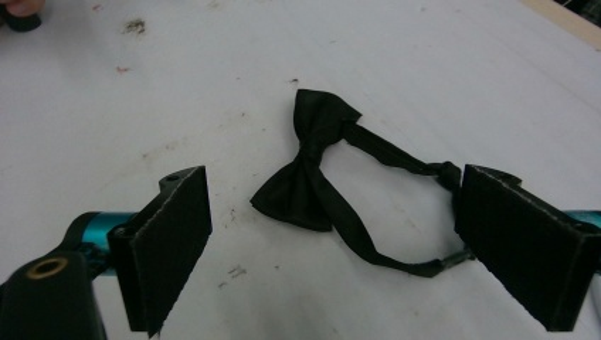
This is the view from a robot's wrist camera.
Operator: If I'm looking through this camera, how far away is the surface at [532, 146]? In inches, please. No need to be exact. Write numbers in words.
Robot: Eight inches
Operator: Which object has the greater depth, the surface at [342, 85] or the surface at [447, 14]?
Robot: The surface at [447, 14]
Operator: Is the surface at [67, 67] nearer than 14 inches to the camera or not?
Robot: Yes
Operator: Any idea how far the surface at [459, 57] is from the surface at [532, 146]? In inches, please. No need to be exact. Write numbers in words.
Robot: Four inches
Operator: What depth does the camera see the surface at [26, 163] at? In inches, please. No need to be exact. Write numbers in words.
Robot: Eight inches
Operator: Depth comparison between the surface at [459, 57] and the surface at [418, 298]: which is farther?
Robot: The surface at [459, 57]
